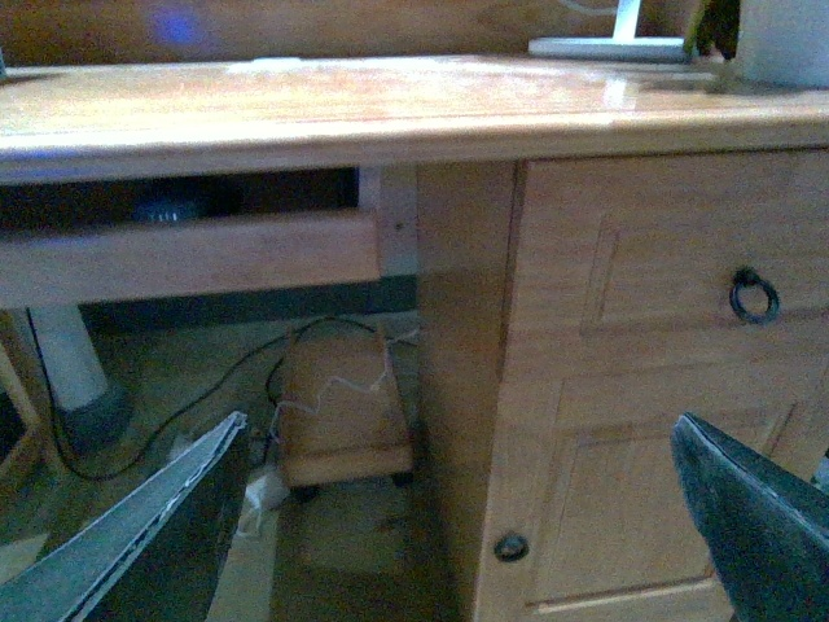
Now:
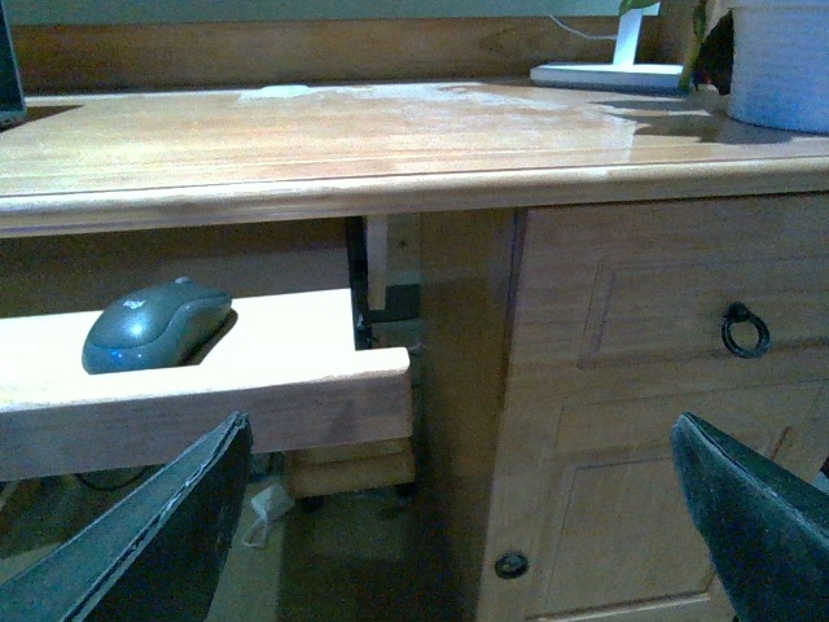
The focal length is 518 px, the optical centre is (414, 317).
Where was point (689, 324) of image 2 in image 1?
[696, 290]
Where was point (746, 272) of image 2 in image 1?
[756, 234]
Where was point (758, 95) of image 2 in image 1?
[766, 53]
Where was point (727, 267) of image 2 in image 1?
[736, 228]
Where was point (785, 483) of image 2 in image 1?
on the gripper
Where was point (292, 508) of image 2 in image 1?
[286, 498]
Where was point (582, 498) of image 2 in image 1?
[583, 477]
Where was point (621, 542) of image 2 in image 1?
[623, 523]
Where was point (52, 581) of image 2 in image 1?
on the gripper
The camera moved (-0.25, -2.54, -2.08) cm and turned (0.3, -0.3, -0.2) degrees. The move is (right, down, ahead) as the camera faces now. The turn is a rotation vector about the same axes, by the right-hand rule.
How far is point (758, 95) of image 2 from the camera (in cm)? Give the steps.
In image 1: (766, 53)
Lens distortion: small
Without the rotation = (766, 53) rotated by (-0.3, 0.3, 0.2) degrees = (770, 57)
Shift in y = 57 - 95 = -38 px
Pixels from centre = 57 - 317 = -260 px
Depth = (focal length * move down - pixels from centre * move ahead) / shift = (518 * (-2.54) - (-260) * (-2.08)) / (-38) = (-1315.72 - 540.8) / (-38) = -1856.52 / (-38) = 48.9 cm
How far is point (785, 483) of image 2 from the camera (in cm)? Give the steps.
In image 1: it moves with the camera, so can't triangulate
Depth ≈ 7.8 cm
